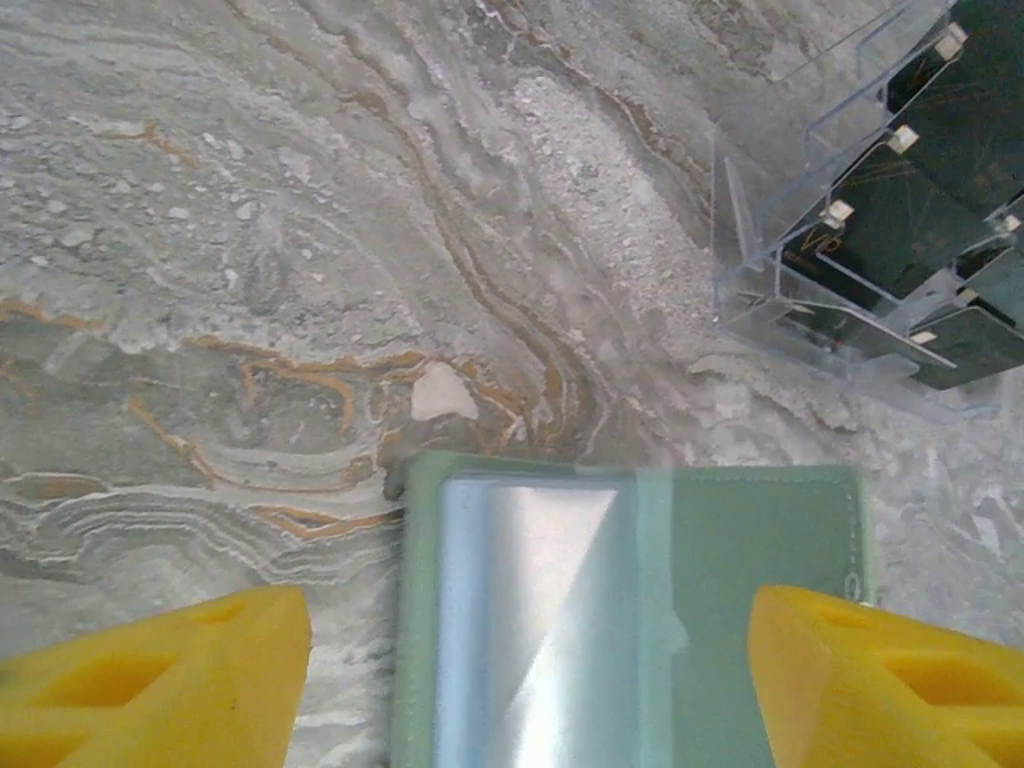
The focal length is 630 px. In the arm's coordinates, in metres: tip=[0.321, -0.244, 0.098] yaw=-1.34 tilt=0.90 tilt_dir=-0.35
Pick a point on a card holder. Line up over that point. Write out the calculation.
Card holder: at (872, 240)
Going straight down, the gripper lands at: (344, 594)
Gap right in the picture: about 0.193 m
Gap up in the picture: about 0.133 m
Picture right, in the arm's axes = (cos(yaw), sin(yaw)) = (cos(-1.34), sin(-1.34)) = (0.229, -0.973)
Picture up, in the arm's axes = (-sin(yaw), cos(yaw)) = (0.973, 0.229)
Move = gap right * picture right + gap up * picture up = 0.193 * (0.229, -0.973) + 0.133 * (0.973, 0.229) = (0.174, -0.157) m
New position = tip + move = (0.321, -0.244) + (0.174, -0.157) = (0.495, -0.401) m
Length of the move = sqrt(0.174^2 + (-0.157)^2) = 0.234 m
Lined up before moving (within 0.02 m)? 0.234 >= 0.02, so no
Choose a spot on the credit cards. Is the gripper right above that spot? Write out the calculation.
Credit cards: at (896, 208)
Going straight down, the gripper lands at: (344, 594)
Gap right in the picture: about 0.192 m
Gap up in the picture: about 0.142 m
Picture right, in the arm's axes = (cos(yaw), sin(yaw)) = (cos(-1.34), sin(-1.34)) = (0.229, -0.973)
Picture up, in the arm's axes = (-sin(yaw), cos(yaw)) = (0.973, 0.229)
Move = gap right * picture right + gap up * picture up = 0.192 * (0.229, -0.973) + 0.142 * (0.973, 0.229) = (0.182, -0.154) m
New position = tip + move = (0.321, -0.244) + (0.182, -0.154) = (0.503, -0.398) m
Length of the move = sqrt(0.182^2 + (-0.154)^2) = 0.238 m
Lined up (within 0.02 m)? 0.238 >= 0.02, so no
